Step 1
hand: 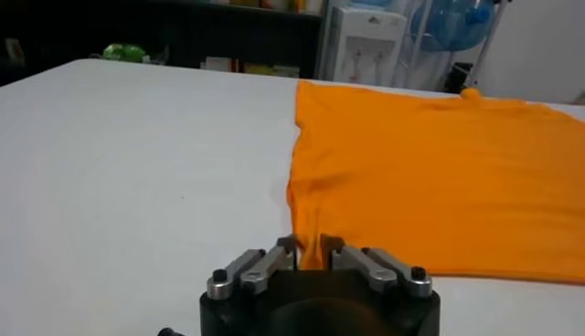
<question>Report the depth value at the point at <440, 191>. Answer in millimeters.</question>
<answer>around 313 millimetres</answer>
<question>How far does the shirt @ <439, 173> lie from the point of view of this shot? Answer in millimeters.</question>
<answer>around 346 millimetres</answer>
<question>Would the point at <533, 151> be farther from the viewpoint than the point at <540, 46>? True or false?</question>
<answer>false</answer>
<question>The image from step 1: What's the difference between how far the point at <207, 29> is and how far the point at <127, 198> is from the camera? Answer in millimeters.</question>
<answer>around 1405 millimetres</answer>
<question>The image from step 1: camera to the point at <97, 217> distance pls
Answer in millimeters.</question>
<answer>around 240 millimetres</answer>
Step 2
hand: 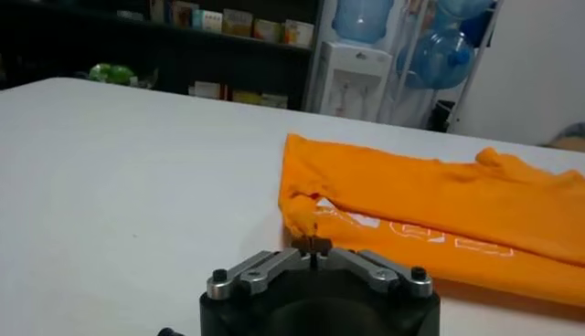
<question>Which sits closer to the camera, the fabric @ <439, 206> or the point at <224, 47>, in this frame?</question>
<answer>the fabric @ <439, 206></answer>
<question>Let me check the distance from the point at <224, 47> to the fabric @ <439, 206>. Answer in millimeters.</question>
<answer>around 1608 millimetres</answer>
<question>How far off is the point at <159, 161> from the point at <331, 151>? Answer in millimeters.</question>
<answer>around 229 millimetres</answer>
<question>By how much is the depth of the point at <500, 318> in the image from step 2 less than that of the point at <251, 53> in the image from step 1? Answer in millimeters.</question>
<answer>1523 millimetres</answer>
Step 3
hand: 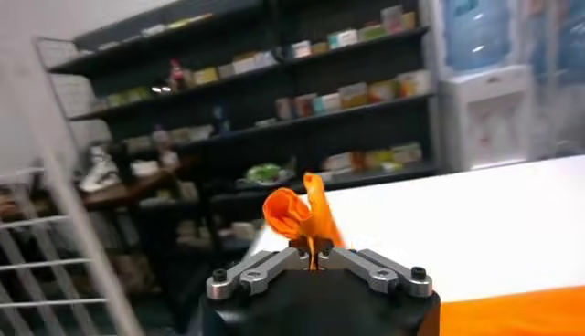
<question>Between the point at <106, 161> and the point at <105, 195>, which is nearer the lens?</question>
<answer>the point at <105, 195></answer>
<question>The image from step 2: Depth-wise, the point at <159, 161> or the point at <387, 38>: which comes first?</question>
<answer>the point at <159, 161></answer>
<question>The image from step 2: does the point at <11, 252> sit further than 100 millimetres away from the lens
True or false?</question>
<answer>true</answer>
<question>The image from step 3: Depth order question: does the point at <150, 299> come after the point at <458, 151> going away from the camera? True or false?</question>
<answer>true</answer>
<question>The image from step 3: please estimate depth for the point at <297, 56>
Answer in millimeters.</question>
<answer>around 1625 millimetres</answer>
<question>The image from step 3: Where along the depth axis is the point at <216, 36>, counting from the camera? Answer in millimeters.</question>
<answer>around 1838 millimetres</answer>
